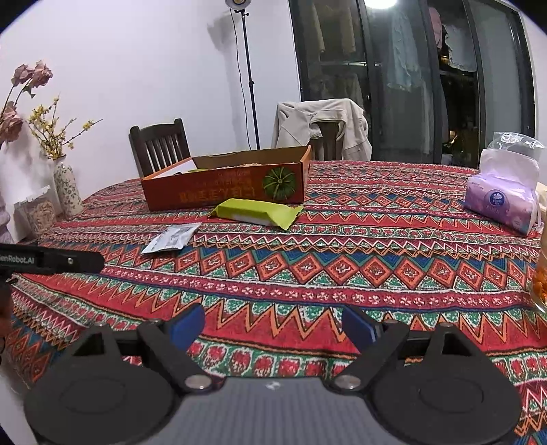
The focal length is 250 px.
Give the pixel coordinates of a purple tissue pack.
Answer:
(503, 202)

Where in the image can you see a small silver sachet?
(173, 238)

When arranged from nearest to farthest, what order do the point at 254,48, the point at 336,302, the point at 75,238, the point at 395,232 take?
the point at 336,302 < the point at 395,232 < the point at 75,238 < the point at 254,48

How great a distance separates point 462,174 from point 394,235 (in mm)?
492

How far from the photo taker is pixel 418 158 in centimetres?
211.9

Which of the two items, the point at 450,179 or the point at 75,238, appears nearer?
the point at 75,238

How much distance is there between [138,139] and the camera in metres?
0.94

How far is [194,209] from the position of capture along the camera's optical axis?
46.0 centimetres

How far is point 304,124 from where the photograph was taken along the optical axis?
1268 millimetres

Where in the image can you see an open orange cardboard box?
(222, 188)

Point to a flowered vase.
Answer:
[67, 188]

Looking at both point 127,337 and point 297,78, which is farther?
point 297,78

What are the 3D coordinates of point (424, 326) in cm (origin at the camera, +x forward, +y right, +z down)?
(16.7, 11.7, 6.1)

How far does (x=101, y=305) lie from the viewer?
228 mm

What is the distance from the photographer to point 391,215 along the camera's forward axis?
0.35 metres

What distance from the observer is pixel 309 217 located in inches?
14.47

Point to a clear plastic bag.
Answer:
[516, 144]

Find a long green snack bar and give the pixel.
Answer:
(256, 212)

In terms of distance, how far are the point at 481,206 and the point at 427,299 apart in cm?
26.3

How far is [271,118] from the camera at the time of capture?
183.9 cm

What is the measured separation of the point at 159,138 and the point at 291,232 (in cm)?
111.0

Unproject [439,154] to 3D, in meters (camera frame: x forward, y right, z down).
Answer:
(1.730, 1.413, -0.789)

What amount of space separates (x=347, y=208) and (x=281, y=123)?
111.4cm
